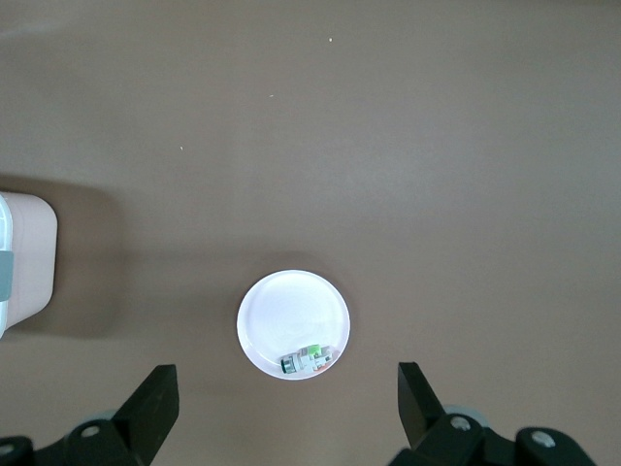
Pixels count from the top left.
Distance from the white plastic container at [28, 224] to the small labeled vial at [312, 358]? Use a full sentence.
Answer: The vector from the small labeled vial at [312, 358] to the white plastic container at [28, 224] has a length of 46.0 cm.
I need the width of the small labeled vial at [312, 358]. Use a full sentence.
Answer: The physical width of the small labeled vial at [312, 358] comes out to 4.0 cm.
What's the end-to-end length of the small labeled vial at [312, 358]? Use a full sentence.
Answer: The longest side of the small labeled vial at [312, 358] is approximately 8.2 cm.
